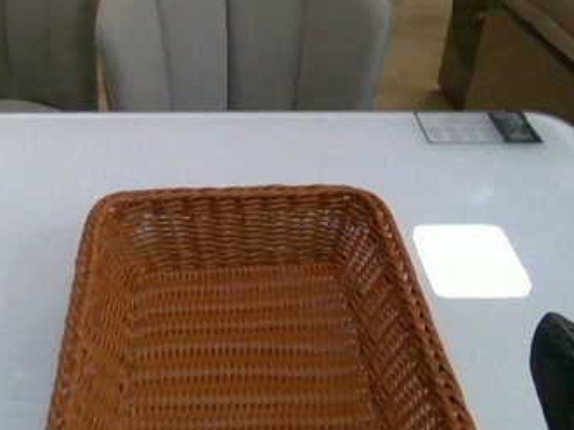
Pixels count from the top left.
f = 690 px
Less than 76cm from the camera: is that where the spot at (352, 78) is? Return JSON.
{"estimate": false}
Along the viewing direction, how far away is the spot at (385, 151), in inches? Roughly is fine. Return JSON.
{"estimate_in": 31}
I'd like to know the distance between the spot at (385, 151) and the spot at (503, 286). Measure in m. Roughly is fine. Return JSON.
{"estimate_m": 0.23}
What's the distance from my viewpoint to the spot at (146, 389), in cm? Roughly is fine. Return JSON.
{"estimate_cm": 48}
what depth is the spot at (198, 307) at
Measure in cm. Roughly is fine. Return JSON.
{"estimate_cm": 55}
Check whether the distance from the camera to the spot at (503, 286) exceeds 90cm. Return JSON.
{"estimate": false}
